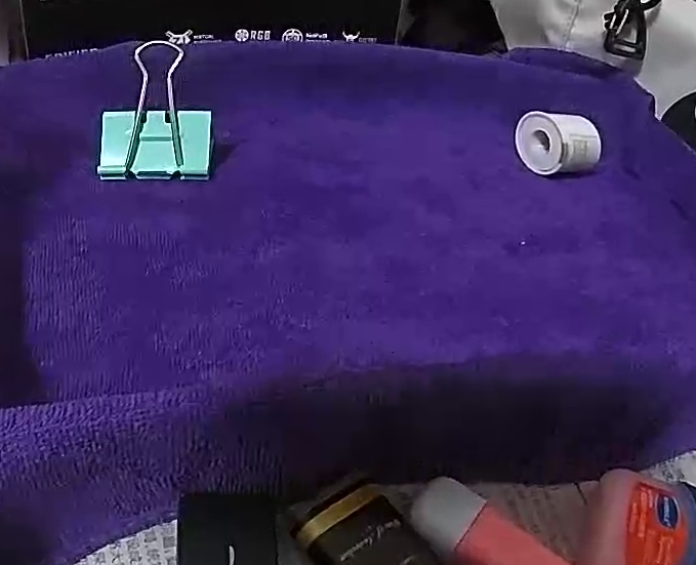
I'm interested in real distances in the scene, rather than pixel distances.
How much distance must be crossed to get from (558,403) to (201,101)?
0.201m

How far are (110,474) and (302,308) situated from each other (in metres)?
0.086

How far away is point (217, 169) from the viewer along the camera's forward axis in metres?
0.237

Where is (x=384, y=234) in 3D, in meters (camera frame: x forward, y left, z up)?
(0.219, -0.013, 0.017)

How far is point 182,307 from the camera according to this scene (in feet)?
0.573

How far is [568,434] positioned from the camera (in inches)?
5.57

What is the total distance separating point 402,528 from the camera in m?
0.126

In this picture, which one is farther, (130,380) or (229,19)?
(229,19)

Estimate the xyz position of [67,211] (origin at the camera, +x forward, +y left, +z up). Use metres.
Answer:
(0.205, 0.095, 0.029)

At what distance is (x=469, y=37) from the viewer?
42.2cm

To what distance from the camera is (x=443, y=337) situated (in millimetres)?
183

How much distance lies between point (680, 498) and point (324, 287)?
0.116m

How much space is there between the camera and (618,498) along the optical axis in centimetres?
13.3

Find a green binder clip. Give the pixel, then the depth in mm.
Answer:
(155, 143), 225 mm

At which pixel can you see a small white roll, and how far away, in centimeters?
[556,143], 27.3 centimeters

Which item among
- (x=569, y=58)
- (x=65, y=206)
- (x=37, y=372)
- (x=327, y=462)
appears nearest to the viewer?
(x=327, y=462)

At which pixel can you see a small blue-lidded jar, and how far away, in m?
(662, 547), 0.124 m

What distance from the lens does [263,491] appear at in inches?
4.94

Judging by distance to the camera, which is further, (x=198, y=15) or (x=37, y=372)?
(x=198, y=15)

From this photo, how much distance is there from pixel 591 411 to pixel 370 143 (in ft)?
0.551
